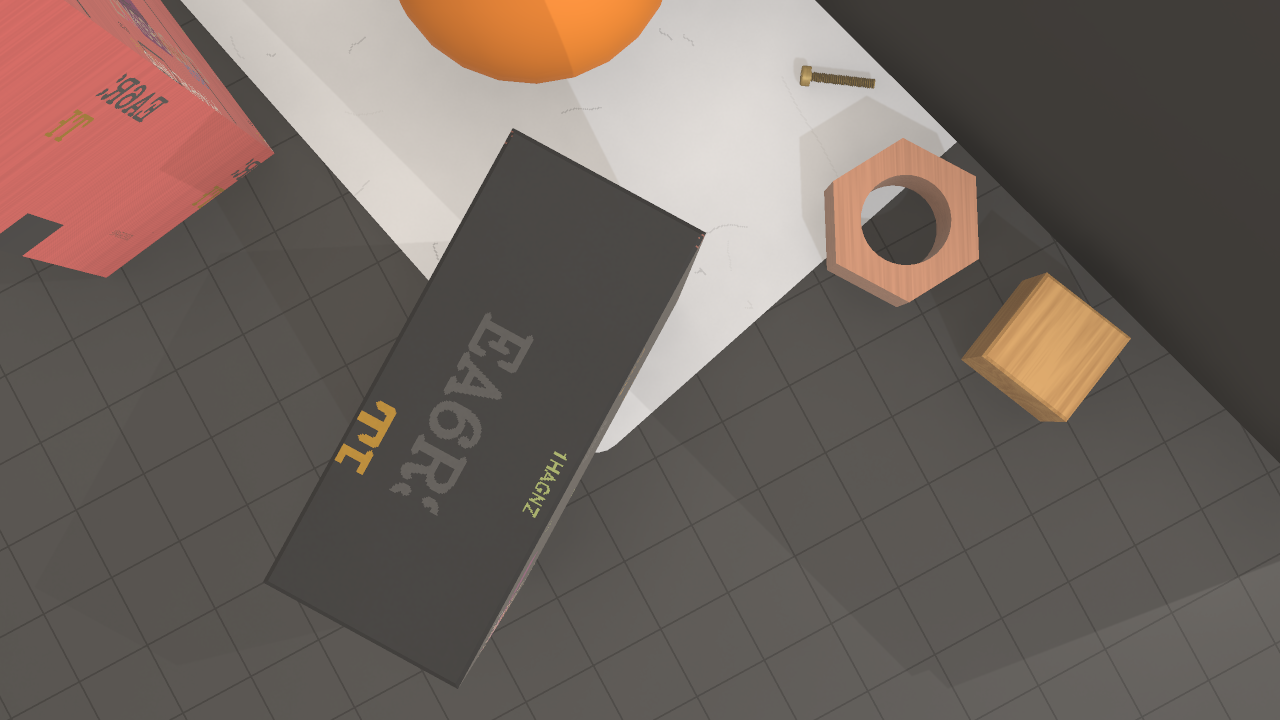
Which lies at the greater depth: the bolt at (833, 79) or the box at (487, 409)? bolt
Looking at this photo, what's the depth of the nut at (946, 207)? I need it in m. Roughly is fine. Digits only. 0.43
What's the z-distance of point (113, 345) from the camera? I need it in m. Roughly is fine. Digits only. 0.44
Can you tell how far point (1003, 244) is from the camera? I need it in m. Roughly is fine. Digits only. 0.45
